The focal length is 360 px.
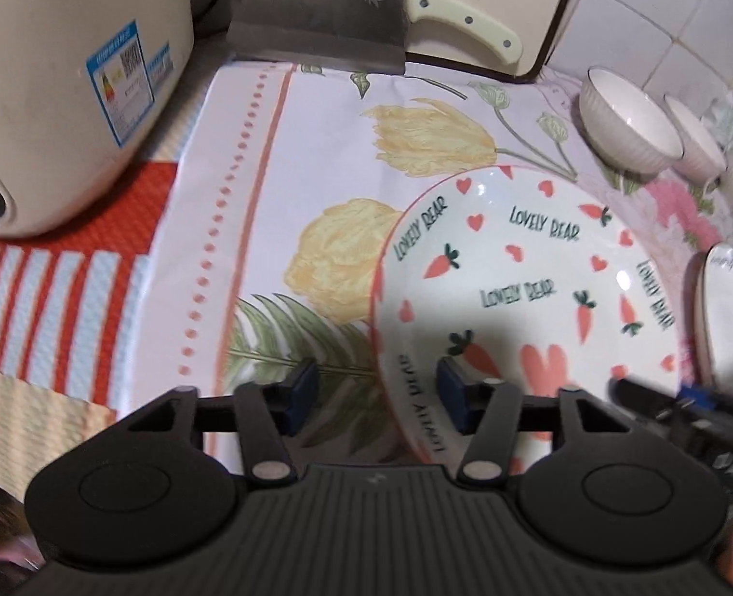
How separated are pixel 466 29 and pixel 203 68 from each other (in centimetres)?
22.2

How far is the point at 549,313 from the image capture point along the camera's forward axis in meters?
0.193

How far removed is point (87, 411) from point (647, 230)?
425 millimetres

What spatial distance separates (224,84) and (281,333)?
195mm

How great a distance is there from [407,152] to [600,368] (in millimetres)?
187

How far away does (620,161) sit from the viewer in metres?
0.241

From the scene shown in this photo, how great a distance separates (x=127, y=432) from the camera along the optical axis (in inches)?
2.55

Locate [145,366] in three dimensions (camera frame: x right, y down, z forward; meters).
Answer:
(-0.114, 0.036, 0.158)

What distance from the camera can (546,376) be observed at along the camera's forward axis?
0.582 ft

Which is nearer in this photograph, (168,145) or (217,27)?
(168,145)

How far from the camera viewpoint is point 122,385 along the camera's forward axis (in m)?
0.152

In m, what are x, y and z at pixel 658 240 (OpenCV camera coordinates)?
(0.260, -0.048, 0.239)

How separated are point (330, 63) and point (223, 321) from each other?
22.1 cm

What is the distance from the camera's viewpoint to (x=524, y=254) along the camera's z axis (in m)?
0.203

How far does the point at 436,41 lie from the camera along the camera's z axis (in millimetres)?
250

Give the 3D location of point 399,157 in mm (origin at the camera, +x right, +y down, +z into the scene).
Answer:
(21, -91, 222)

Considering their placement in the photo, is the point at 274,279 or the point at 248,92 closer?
the point at 274,279

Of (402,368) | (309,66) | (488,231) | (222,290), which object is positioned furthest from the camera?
(309,66)

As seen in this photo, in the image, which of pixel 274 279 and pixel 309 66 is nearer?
pixel 274 279

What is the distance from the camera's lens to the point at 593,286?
200 mm

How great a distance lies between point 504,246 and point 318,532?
7.54 inches

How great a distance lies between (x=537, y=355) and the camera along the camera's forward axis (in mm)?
182

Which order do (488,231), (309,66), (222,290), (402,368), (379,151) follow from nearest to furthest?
1. (402,368)
2. (222,290)
3. (488,231)
4. (379,151)
5. (309,66)
